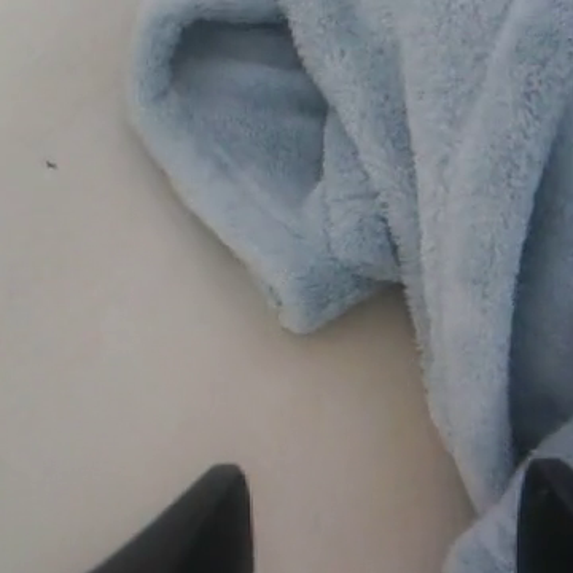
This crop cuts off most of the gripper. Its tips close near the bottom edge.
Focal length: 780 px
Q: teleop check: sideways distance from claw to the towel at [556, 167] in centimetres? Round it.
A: Right: 4cm
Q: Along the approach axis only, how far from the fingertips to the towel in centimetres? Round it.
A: Around 11cm
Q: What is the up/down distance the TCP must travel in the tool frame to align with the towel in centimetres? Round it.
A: Up: 4cm
